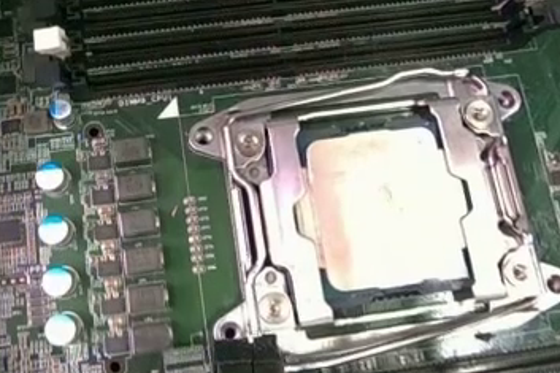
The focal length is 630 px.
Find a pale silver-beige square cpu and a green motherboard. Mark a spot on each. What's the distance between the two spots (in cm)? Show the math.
Pale silver-beige square cpu: pixel (384, 205), depth ≈ 17.6 cm
Green motherboard: pixel (24, 194), depth ≈ 18.1 cm
Offset in the image plane ≈ 10.2 cm
Depth offset = 18.1 - 17.6 = 0.5 cm
Distance = √(offset in the image plane² + depth offset²) = √(10.2² + 0.5²) = 10.2 cm
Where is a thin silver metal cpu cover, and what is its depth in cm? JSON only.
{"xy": [254, 218], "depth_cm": 17.7}
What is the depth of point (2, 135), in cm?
18.6
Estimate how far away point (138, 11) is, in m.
0.194
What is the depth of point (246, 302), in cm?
17.2
